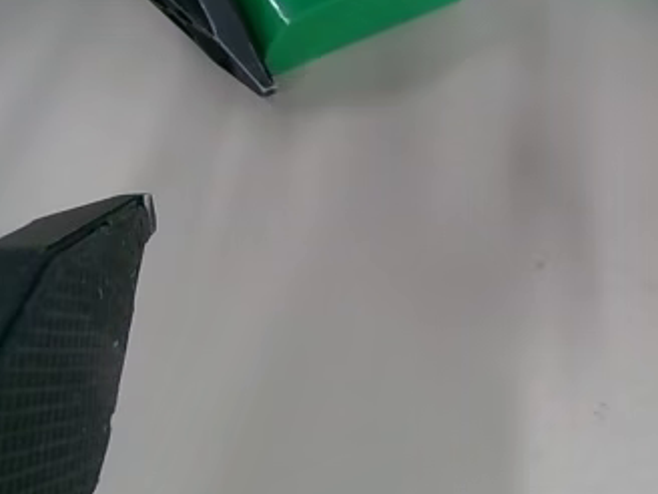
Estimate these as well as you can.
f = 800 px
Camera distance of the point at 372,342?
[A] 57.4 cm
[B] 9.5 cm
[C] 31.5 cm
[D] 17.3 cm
D

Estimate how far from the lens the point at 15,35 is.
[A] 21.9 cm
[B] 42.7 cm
A

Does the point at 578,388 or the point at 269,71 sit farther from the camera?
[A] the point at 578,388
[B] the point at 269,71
B

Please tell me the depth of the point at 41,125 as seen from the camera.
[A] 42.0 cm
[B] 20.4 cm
B

